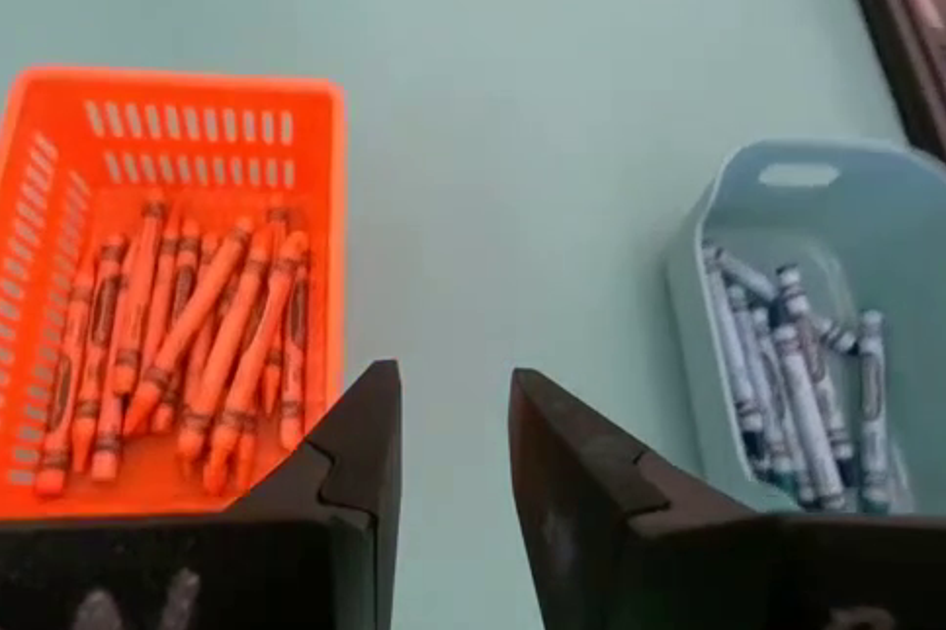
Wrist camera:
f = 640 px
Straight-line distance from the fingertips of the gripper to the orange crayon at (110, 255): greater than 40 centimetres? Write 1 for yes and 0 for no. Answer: 0
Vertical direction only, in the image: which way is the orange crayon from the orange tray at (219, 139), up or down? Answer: down
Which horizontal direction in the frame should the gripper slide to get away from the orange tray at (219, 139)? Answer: right
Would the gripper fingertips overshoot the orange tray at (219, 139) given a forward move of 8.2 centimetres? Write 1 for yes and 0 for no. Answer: 0
